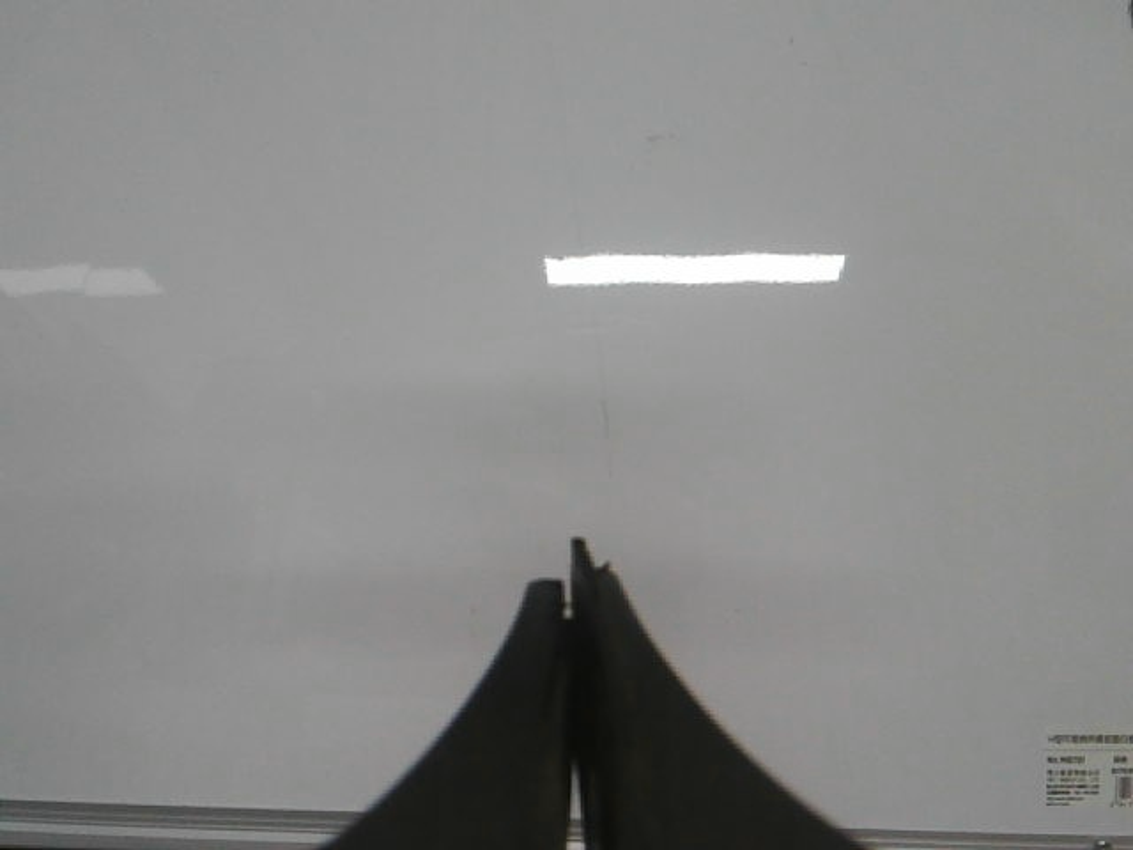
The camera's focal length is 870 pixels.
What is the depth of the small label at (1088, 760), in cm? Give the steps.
Real size ≈ 2.5 cm
Opposite edges: (1088, 735), (1088, 806)
Size in pixels = 806 - 735 = 71 px
Depth = focal length × real size / size in pixels = 870 × 2.5 / 71 = 30.6 cm
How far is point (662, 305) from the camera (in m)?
0.302
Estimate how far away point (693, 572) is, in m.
0.310
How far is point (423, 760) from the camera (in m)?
0.075
